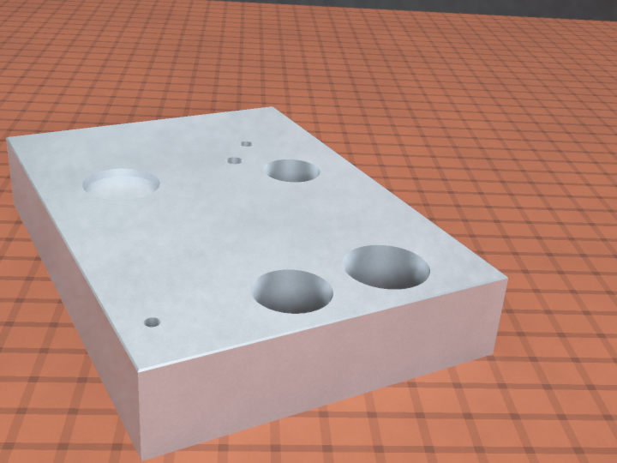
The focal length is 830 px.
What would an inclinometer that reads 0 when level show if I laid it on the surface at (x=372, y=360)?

Approximately 90 degrees

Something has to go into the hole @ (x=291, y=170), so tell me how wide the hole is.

Approximately 23mm

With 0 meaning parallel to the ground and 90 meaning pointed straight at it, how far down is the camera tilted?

Approximately 28 degrees

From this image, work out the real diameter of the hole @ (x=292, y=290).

Approximately 26mm

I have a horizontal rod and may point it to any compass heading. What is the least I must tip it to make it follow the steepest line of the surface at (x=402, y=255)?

Approximately 90 degrees

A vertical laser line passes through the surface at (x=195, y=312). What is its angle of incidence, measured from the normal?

Approximately 0 degrees

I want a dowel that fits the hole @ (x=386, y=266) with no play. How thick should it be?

Approximately 29mm

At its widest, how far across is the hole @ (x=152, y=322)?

Approximately 5mm

